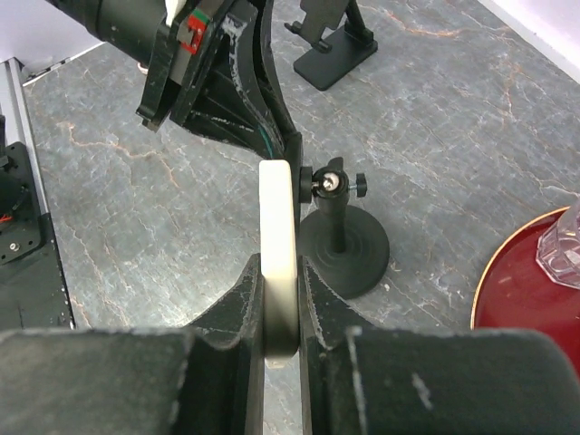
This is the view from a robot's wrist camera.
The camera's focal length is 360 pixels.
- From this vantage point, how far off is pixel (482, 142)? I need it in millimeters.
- 437 mm.
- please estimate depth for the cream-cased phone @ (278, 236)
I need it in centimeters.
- 12 cm.
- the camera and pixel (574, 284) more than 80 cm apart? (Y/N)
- N.
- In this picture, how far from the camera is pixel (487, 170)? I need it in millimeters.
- 422 mm.
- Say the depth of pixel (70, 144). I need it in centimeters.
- 55 cm.
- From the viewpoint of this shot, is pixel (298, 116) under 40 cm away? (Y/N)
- N.
